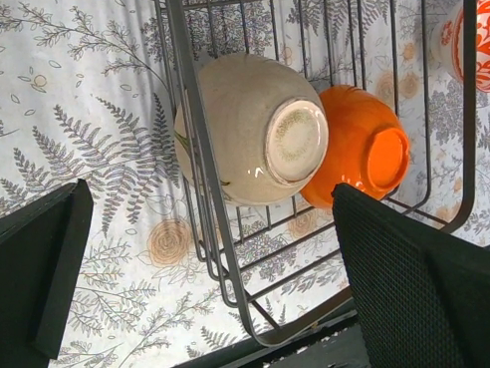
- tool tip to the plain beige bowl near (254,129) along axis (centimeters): 9.5
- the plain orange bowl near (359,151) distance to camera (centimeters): 34.3
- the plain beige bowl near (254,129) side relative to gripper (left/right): right
